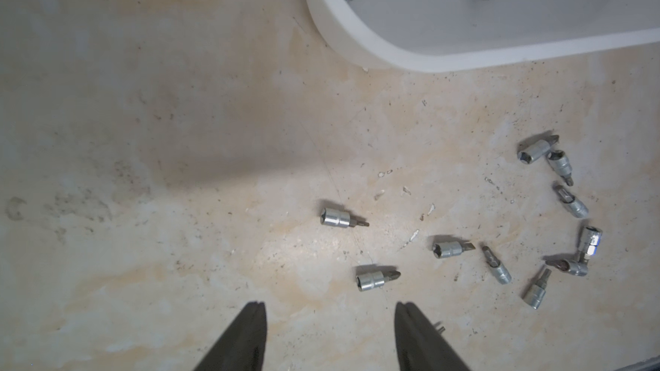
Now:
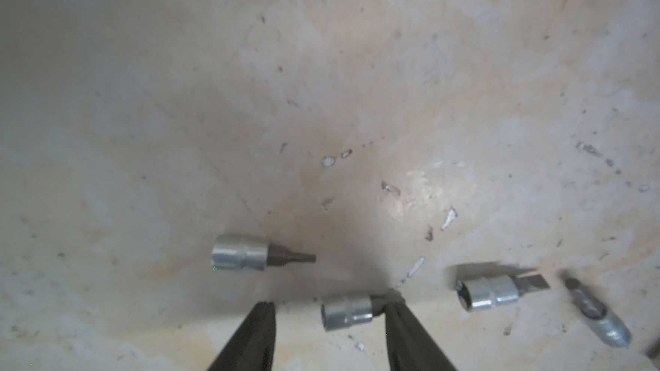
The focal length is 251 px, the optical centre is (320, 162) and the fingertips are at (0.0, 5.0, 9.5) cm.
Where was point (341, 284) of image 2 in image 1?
[377, 243]
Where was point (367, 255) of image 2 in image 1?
[392, 227]
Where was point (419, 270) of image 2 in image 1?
[415, 237]
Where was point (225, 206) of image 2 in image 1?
[328, 192]
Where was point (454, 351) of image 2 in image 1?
[429, 291]
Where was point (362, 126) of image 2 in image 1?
[398, 159]
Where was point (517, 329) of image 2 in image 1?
[460, 277]
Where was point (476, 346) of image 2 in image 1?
[440, 288]
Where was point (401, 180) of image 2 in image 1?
[412, 187]
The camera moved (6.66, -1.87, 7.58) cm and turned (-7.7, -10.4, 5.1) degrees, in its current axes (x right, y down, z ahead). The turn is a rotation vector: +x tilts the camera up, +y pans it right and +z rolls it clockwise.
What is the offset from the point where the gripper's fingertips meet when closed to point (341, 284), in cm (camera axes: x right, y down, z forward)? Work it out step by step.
Same point in image 1: (377, 243)
Lens distortion: small
Corrected for the turn = (377, 243) rotated by (7.7, 10.4, -5.1) degrees = (431, 203)
Parallax in x = 431 - 341 = 90 px
Pixels from centre = 431 - 320 = 111 px
Depth = (focal length * move right - pixels from centre * move ahead) / parallax = (251 * 6.66 - 111 * 7.58) / 90 = (1671.66 - 841.38) / 90 = 830.28 / 90 = 9.2 cm
Right of the camera ≈ 0.8 cm
Down from the camera ≈ 4.2 cm
Offset = (right, down, depth) - fingertips = (0.8, 4.2, 9.2) - (0.0, 5.0, 9.5) = (0.8, -0.8, -0.3) cm
Is that point where the fingertips would close? yes
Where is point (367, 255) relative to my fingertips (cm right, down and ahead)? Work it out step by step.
Same point in image 1: (392, 227)
Lens distortion: small
Corrected for the turn = (392, 227) rotated by (7.7, 10.4, -5.1) degrees = (447, 186)
Parallax in x = 447 - 367 = 80 px
Pixels from centre = 447 - 320 = 127 px
Depth = (focal length * move right - pixels from centre * move ahead) / parallax = (251 * 6.66 - 127 * 7.58) / 80 = (1671.66 - 962.66) / 80 = 709 / 80 = 8.9 cm
Right of the camera ≈ 1.7 cm
Down from the camera ≈ 3.1 cm
Offset = (right, down, depth) - fingertips = (1.7, 3.1, 8.9) - (0.0, 5.0, 9.5) = (1.7, -1.9, -0.6) cm
Is that point where the fingertips would close? no
